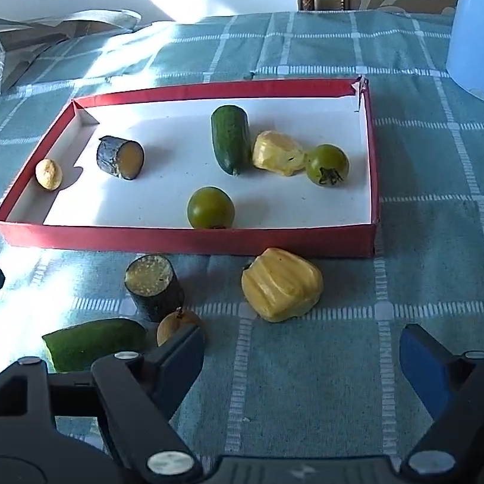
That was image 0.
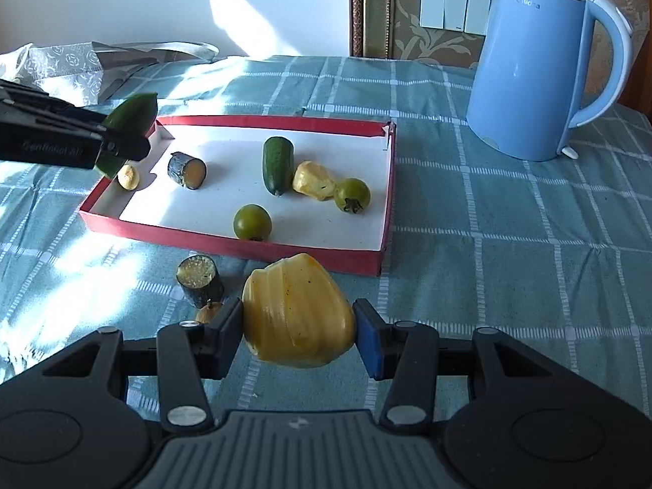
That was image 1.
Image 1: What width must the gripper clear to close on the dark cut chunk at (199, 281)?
~31 millimeters
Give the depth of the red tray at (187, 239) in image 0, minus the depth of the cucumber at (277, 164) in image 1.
-78 millimeters
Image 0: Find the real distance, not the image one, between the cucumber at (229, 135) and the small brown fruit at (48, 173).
~175 millimeters
